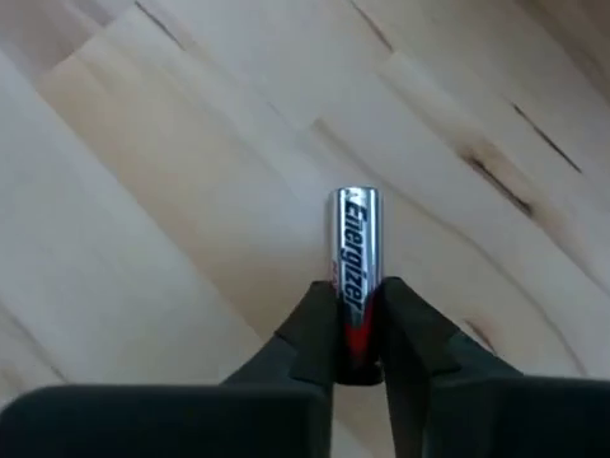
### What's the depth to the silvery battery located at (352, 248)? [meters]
I'd say 0.096 m.

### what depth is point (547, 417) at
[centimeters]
That's 3.5 cm.

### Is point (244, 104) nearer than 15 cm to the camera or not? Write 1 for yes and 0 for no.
1

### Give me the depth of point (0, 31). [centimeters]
The camera is 11.7 cm from point (0, 31).

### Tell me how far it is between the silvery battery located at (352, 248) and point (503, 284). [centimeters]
My estimate is 4.8 cm.

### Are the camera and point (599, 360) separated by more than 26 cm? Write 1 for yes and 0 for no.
0

